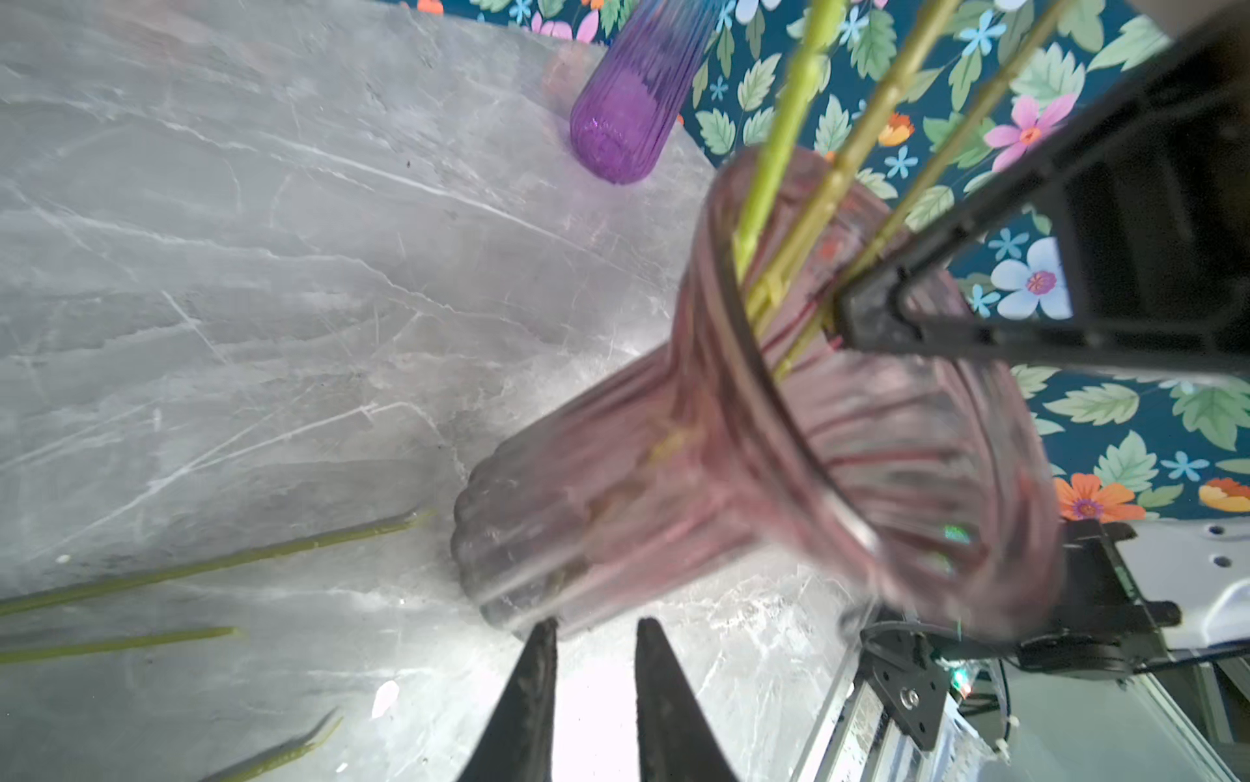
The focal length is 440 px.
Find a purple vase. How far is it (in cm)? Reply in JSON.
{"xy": [627, 107], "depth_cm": 45.3}
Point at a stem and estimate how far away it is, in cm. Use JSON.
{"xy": [379, 528], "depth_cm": 23.2}
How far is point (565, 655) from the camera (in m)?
0.24
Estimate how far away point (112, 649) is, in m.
0.17
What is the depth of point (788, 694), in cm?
30.4
